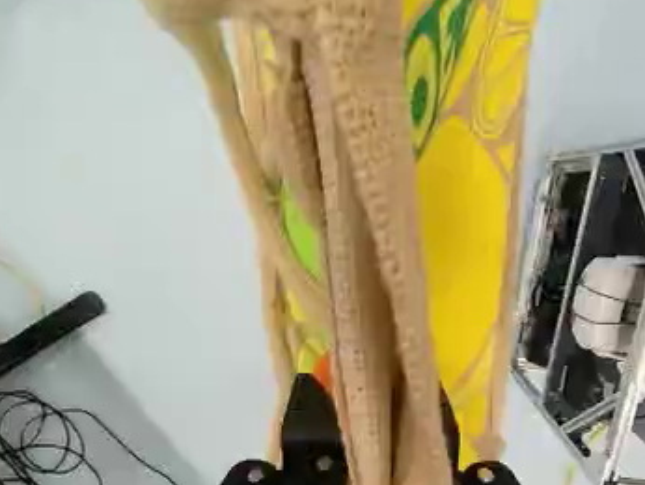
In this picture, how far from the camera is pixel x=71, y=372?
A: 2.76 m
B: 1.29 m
B
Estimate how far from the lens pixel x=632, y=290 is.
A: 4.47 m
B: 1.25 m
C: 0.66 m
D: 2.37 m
C
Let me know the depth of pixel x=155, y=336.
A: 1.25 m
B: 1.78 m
A
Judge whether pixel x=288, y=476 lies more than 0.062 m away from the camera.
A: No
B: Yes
B
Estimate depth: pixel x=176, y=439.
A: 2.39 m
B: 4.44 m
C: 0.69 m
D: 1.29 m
D
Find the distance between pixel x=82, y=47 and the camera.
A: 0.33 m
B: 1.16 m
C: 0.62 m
B
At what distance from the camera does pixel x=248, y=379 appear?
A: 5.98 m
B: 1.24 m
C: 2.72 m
B
